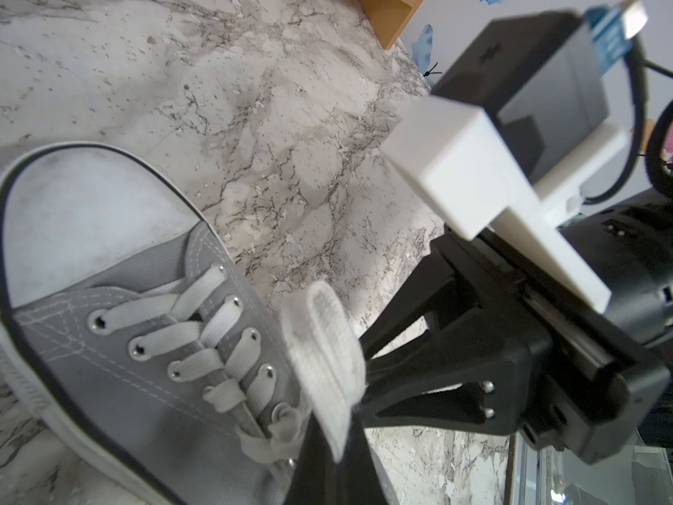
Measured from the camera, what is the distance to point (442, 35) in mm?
544

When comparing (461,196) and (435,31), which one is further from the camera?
(435,31)

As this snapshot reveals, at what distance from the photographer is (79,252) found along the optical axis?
9.9cm

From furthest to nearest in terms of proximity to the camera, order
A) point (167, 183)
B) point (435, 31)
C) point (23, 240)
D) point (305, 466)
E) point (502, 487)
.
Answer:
point (435, 31), point (502, 487), point (167, 183), point (23, 240), point (305, 466)

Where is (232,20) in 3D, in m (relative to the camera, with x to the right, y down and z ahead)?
(-0.095, -0.197, 0.259)

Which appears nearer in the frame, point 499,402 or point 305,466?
point 305,466

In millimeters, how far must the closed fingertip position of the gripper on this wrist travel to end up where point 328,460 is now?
26

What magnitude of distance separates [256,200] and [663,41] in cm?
60.9

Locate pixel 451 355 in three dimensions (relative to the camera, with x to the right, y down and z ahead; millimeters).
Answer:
(45, 38, 111)

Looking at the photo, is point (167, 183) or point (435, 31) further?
point (435, 31)

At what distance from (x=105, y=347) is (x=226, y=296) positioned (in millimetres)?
46

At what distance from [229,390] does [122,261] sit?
0.205 feet

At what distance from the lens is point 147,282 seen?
11.2cm

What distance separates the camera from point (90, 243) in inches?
4.04

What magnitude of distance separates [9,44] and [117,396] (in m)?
0.180

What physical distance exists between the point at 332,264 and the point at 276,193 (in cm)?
6.9

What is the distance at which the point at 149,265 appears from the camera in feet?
0.371

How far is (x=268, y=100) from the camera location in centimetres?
25.2

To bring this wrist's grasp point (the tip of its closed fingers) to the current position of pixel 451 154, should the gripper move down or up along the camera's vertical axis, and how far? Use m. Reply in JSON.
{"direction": "up", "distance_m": 0.074}

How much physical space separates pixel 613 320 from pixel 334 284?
15.8cm

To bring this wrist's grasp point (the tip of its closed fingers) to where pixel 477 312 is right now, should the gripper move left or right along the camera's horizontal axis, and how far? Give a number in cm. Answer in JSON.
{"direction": "right", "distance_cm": 5.8}

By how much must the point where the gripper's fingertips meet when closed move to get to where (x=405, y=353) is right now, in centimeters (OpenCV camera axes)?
(3.3, -0.9, 3.4)

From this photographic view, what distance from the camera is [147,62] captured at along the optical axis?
191mm

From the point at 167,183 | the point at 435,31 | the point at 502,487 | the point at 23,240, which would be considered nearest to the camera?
the point at 23,240

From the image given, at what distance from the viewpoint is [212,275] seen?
0.405 ft

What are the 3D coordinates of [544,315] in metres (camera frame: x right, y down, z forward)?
(0.080, 0.023, 0.110)

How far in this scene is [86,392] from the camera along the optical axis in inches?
3.89
